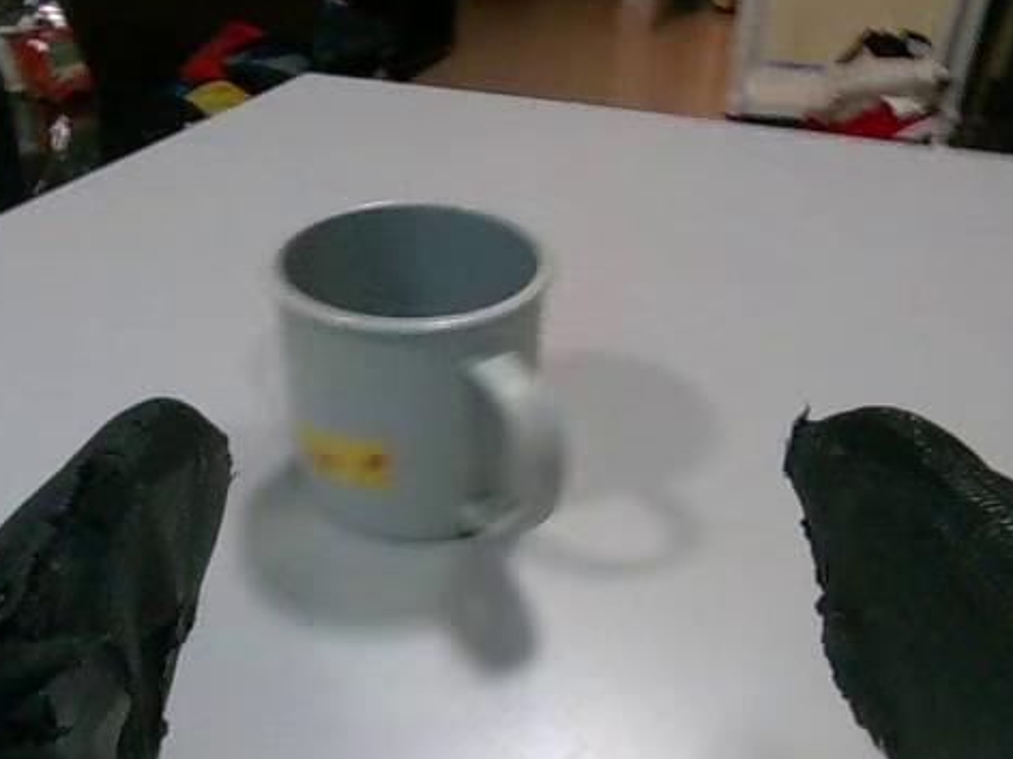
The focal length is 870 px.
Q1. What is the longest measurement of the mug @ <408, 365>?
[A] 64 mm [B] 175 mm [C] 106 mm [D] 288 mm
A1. [C]

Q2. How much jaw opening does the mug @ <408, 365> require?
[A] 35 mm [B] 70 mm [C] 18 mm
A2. [B]

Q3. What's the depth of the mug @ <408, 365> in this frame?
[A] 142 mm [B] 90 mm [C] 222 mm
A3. [C]

